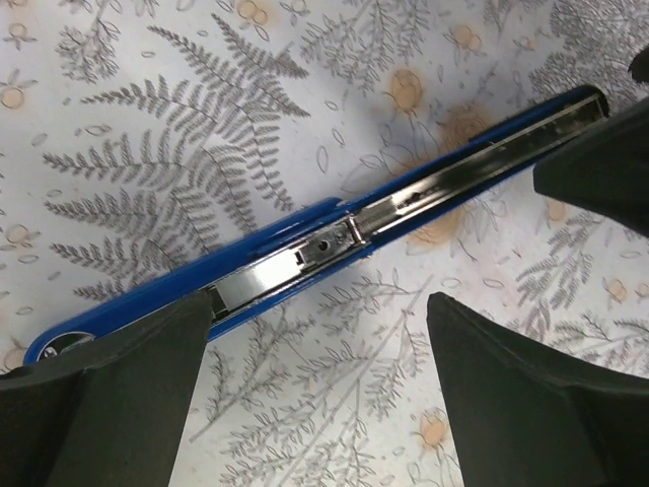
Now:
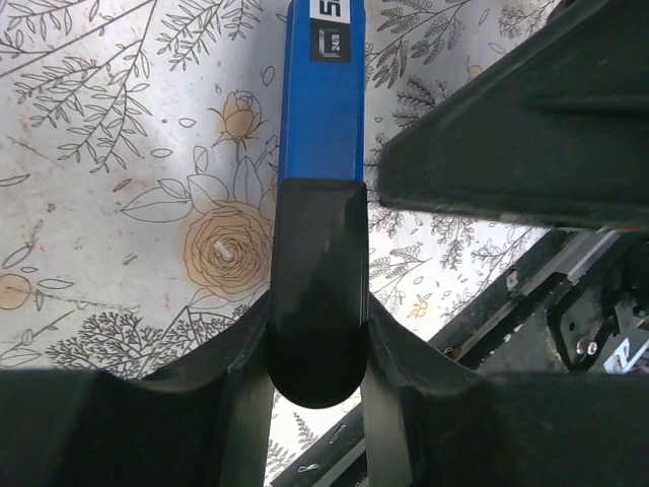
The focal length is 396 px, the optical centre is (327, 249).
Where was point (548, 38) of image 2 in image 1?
moved
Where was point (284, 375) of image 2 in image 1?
moved
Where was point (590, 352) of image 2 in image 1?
out of view
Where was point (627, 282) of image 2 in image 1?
out of view
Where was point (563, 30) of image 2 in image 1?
moved
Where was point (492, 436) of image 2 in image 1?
on the gripper
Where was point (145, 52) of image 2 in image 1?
[360, 418]
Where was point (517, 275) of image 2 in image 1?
out of view
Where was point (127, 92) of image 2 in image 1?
[356, 450]
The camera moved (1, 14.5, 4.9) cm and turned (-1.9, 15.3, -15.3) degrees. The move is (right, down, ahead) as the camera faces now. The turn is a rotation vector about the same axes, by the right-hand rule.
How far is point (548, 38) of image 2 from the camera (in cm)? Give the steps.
Match in image 1: it moved, so can't triangulate
Depth by eye ≈ 8.1 cm
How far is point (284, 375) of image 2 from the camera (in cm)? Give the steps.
Match in image 1: it moved, so can't triangulate
Depth by eye ≈ 11.0 cm
